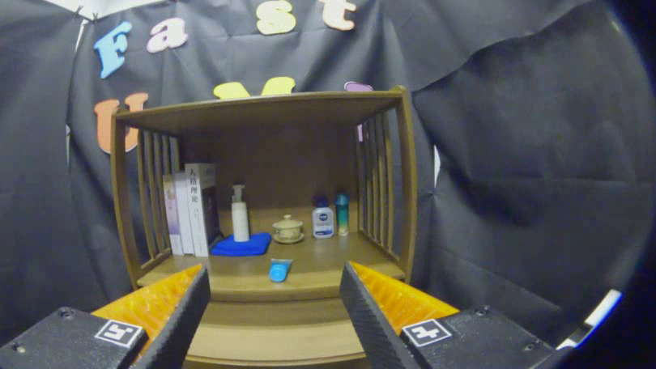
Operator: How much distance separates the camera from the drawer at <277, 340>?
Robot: The distance between the lens and the drawer at <277, 340> is 16.3in.
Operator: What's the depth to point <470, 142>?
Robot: The camera's distance to point <470, 142> comes out to 32.5in.
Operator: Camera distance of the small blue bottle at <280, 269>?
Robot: The distance from the camera to the small blue bottle at <280, 269> is 19.0in.
